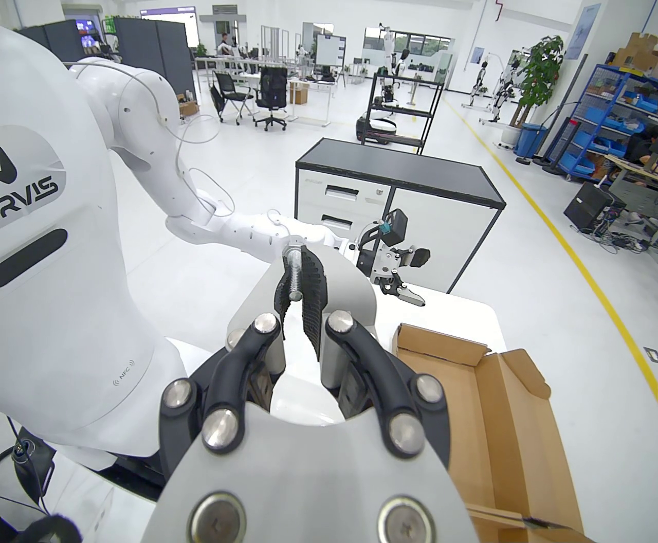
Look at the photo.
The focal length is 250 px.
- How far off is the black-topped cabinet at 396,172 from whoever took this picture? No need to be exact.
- 86 cm
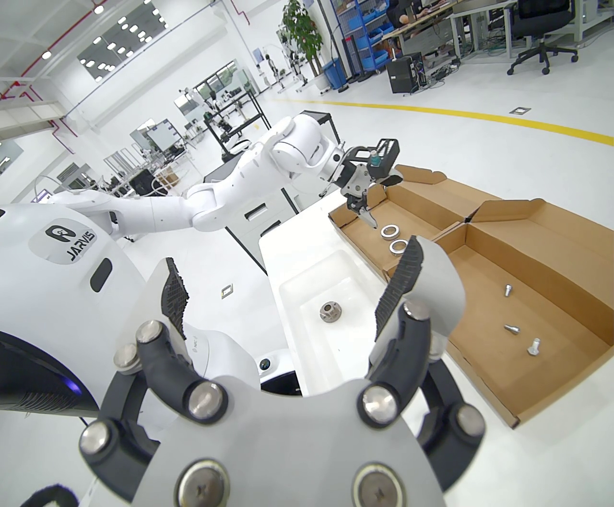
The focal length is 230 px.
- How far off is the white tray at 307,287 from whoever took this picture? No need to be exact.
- 64 cm
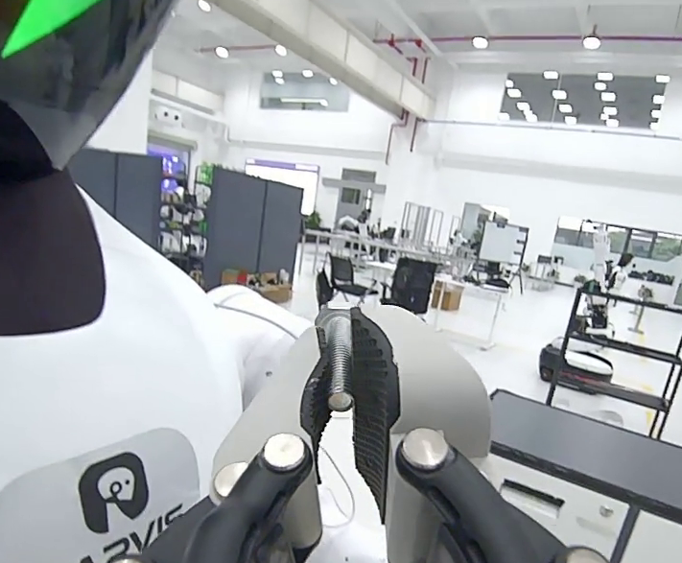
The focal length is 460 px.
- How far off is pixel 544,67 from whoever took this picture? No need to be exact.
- 647 cm
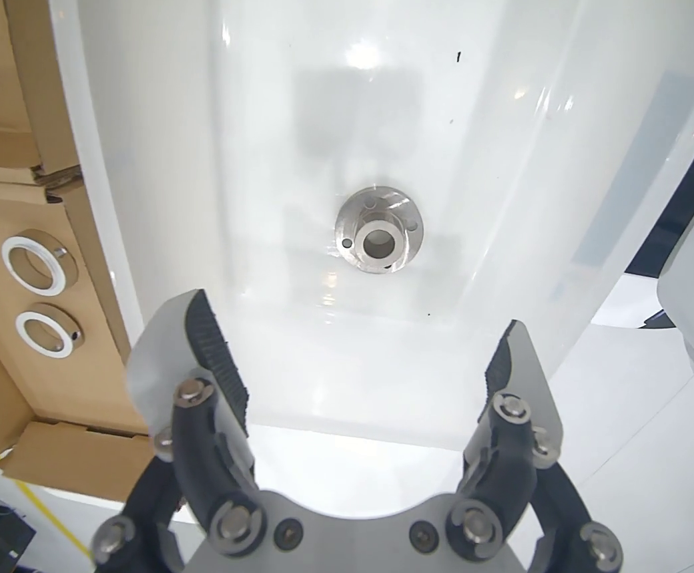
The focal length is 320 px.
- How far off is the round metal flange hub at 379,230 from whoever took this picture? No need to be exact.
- 19 cm
